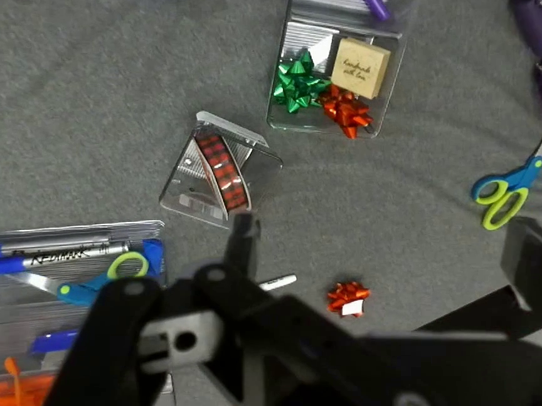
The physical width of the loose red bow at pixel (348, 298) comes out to 2 inches.
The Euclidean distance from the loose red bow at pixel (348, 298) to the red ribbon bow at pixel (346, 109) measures 12 inches.
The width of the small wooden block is 2 inches.
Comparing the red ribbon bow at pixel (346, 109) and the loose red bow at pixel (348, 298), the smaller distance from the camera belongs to the red ribbon bow.
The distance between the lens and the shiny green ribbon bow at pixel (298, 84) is 20 inches.
